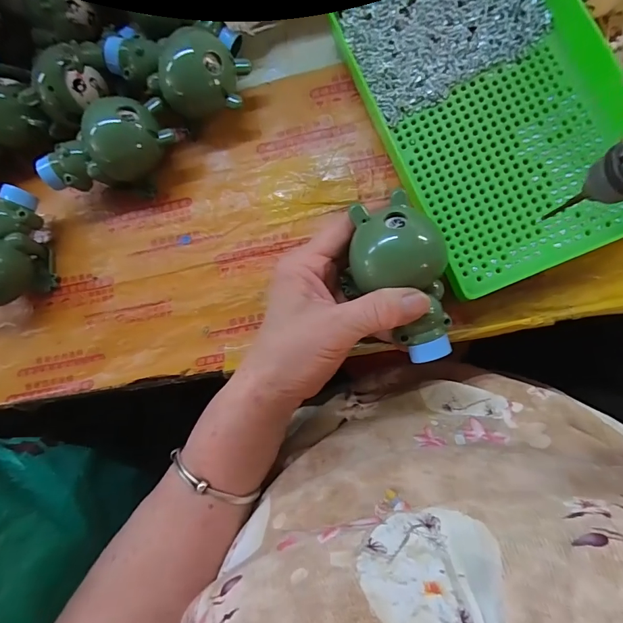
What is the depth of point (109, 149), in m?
0.293
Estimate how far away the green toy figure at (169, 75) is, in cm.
31.4
